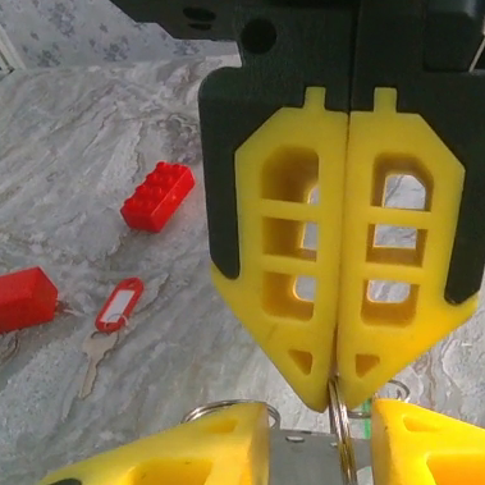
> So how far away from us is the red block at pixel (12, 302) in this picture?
Around 34 centimetres.
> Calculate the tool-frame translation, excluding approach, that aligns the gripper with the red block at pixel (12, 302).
Shift 21 centimetres left and 11 centimetres down.
